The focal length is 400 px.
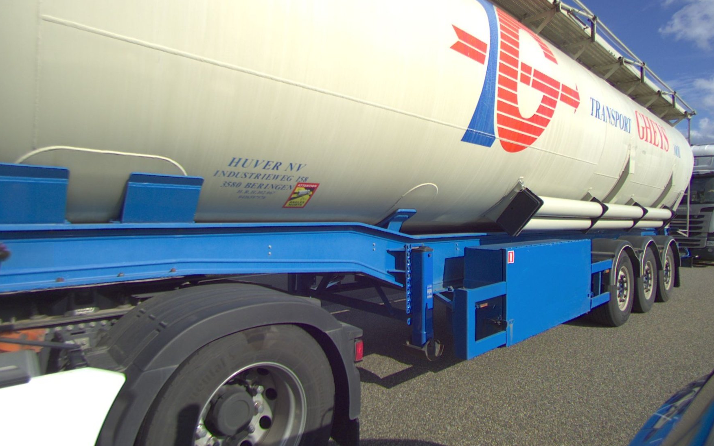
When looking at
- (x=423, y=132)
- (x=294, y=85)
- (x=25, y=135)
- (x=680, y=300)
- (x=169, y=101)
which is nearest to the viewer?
(x=25, y=135)

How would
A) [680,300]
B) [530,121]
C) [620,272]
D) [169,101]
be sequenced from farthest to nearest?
[680,300], [620,272], [530,121], [169,101]

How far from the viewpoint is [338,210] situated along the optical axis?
118 inches

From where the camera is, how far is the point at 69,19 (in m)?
1.40

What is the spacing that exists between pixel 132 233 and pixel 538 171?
373 centimetres

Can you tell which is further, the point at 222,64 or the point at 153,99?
the point at 222,64

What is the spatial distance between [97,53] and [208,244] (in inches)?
43.6

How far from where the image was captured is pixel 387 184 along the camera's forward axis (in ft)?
9.73

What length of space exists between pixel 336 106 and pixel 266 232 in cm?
88

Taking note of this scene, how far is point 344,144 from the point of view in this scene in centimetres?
249

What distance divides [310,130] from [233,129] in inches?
18.8

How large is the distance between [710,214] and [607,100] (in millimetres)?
10830

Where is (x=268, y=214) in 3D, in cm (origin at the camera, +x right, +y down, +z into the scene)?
(-59, -5, 266)

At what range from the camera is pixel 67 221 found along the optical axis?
5.84 feet

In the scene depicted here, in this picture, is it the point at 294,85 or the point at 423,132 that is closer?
the point at 294,85

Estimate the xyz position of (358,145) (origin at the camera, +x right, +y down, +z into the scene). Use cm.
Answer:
(1, -48, 257)

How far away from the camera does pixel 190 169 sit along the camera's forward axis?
6.63 ft

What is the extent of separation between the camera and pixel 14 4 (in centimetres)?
130

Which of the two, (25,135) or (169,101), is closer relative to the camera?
(25,135)

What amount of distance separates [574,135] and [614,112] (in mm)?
1150

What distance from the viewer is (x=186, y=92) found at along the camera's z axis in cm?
176

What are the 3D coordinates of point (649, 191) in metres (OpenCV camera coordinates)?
(4.94, -0.51, 7.01)

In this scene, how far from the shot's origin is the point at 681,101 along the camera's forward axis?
25.6ft
